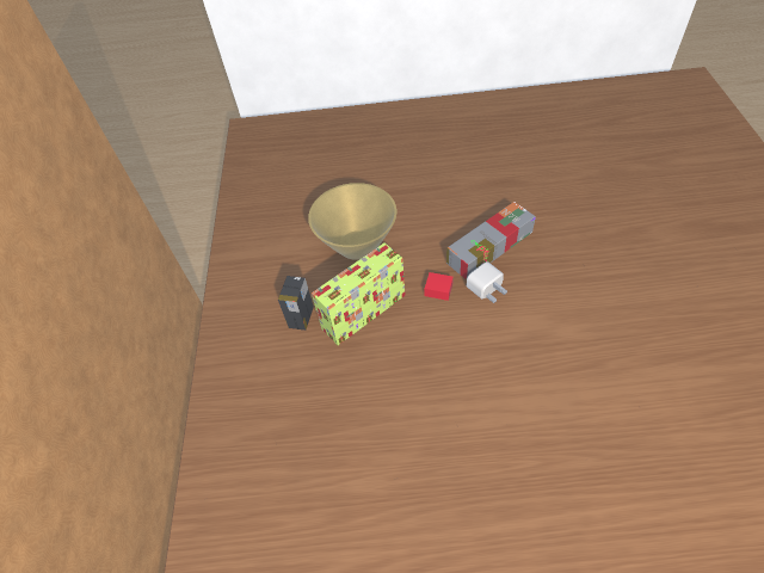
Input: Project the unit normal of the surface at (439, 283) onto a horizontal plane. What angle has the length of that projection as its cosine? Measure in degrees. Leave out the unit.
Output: 90
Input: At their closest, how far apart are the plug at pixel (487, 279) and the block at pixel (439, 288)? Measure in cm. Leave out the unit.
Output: 2.1
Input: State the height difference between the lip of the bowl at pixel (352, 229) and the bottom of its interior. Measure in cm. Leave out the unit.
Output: 7.0
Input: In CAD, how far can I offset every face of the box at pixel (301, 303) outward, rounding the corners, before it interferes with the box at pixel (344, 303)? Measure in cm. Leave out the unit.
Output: 2.2
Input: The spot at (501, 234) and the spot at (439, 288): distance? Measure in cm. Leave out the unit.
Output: 13.0
